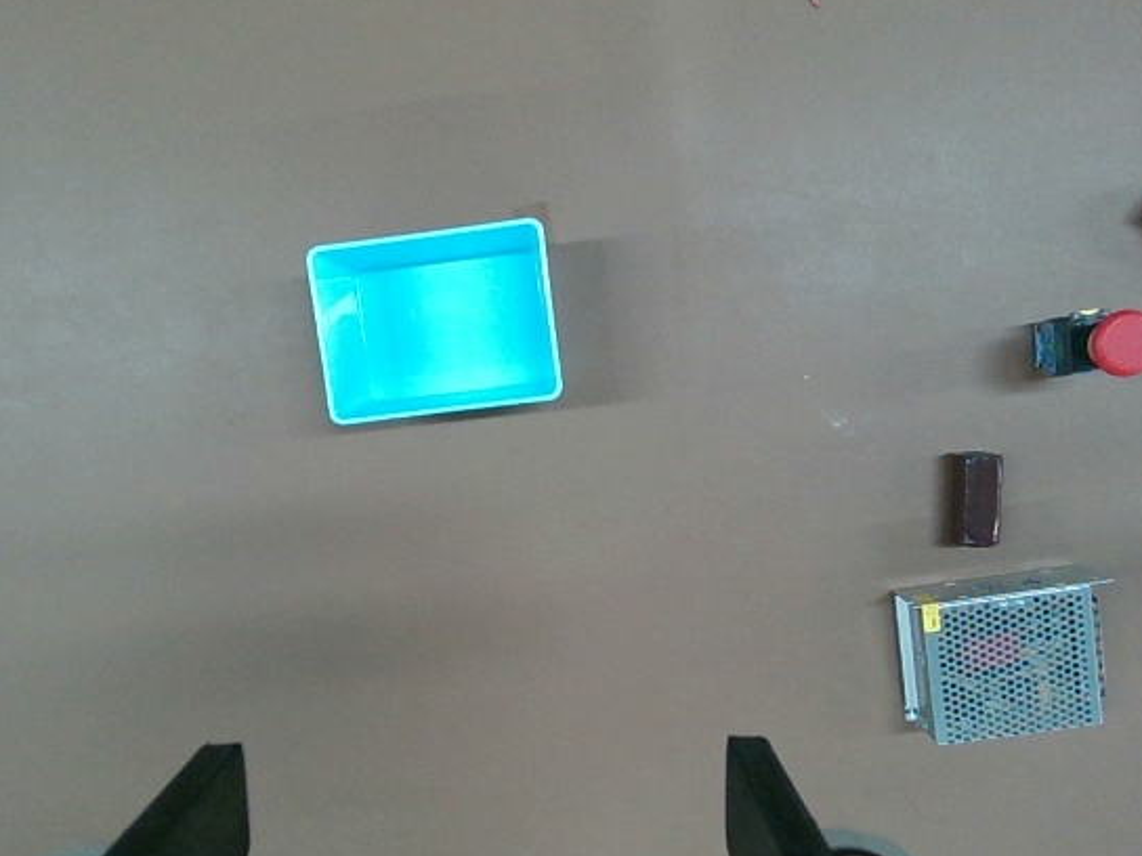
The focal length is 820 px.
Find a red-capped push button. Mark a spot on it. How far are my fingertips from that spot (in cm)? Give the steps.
Where the fingertips would meet: pixel (490, 759), depth ≈ 16.4 cm
Red-capped push button: pixel (1130, 338), depth ≈ 46.4 cm
Forward = object depth - fingertip depth = 46.4 - 16.4 = 30.0 cm
Right of the fingertips ≈ 35.0 cm
Down from the fingertips ≈ -12.7 cm
Distance = √(forward² + right² + down²) = √(30.0² + 35.0² + (-12.7)²) = 47.8 cm
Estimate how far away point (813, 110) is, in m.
0.53
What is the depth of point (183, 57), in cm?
54.4
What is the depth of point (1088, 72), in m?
0.52
